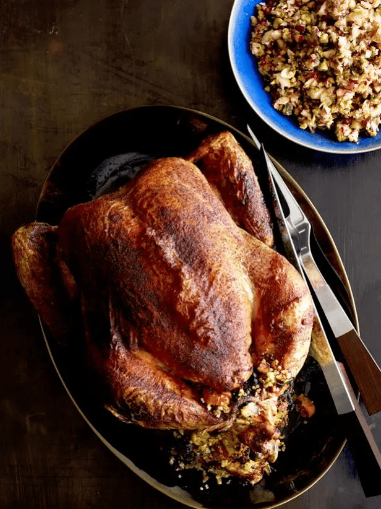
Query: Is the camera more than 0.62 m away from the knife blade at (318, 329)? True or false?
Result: true
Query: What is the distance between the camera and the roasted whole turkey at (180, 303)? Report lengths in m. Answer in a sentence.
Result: The range from the camera to the roasted whole turkey at (180, 303) is 0.743 m.
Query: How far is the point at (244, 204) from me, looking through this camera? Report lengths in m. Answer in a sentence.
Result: The point at (244, 204) has a depth from the camera of 0.812 m.
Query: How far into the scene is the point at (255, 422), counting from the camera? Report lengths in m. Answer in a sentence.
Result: The camera depth at the point at (255, 422) is 0.778 m.
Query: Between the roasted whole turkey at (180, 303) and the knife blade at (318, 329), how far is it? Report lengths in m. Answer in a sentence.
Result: The estimated distance from the roasted whole turkey at (180, 303) to the knife blade at (318, 329) is 0.176 m.
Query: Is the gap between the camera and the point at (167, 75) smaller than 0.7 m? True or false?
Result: false
